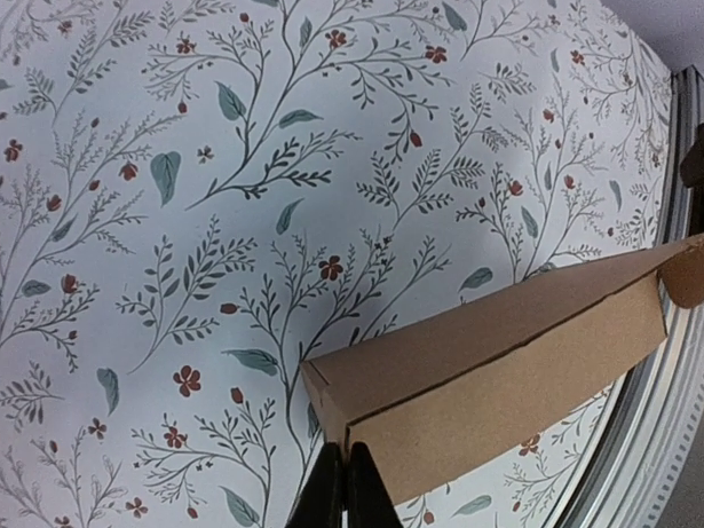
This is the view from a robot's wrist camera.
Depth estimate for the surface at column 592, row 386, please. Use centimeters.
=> 14.7 centimeters
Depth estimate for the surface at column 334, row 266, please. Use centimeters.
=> 22.5 centimeters
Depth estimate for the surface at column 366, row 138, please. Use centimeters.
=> 23.9 centimeters
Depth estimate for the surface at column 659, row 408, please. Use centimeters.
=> 26.7 centimeters
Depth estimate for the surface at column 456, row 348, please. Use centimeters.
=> 14.4 centimeters
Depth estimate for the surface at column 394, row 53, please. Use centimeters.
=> 25.3 centimeters
